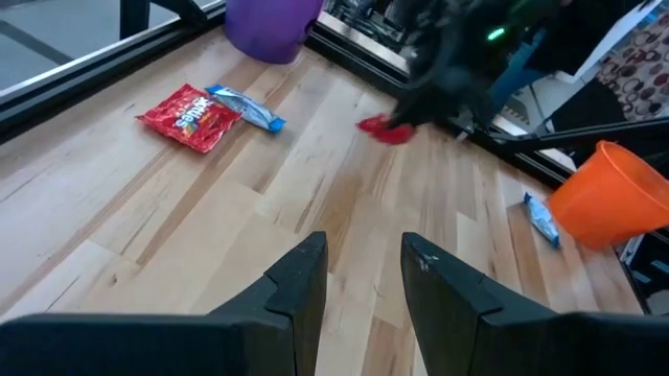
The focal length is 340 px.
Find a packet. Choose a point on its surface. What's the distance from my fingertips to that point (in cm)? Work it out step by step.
Where the fingertips would meet: at (368, 250), depth ≈ 11.0 cm
Packet: at (387, 130), depth ≈ 37.5 cm
Ahead = object depth - fingertip depth = 37.5 - 11.0 = 26.5 cm
Right of the fingertips ≈ 4.6 cm
Down from the fingertips ≈ -8.6 cm
Distance = √(ahead² + right² + down²) = √(26.5² + 4.6² + (-8.6)²) = 28.2 cm
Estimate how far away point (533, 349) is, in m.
0.047
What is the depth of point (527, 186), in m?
0.577
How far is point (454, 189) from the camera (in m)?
0.475
